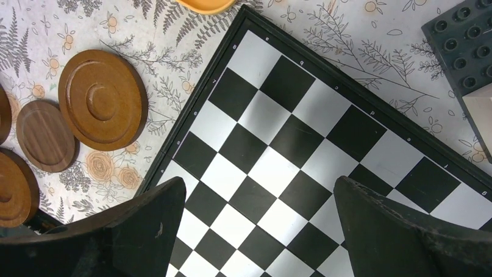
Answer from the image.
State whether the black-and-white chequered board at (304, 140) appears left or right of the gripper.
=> Right.
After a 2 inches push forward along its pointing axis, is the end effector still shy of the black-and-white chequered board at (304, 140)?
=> Yes.
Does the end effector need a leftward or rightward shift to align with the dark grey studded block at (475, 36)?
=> Right.
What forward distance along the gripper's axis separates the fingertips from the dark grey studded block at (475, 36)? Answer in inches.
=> 4.2 inches.
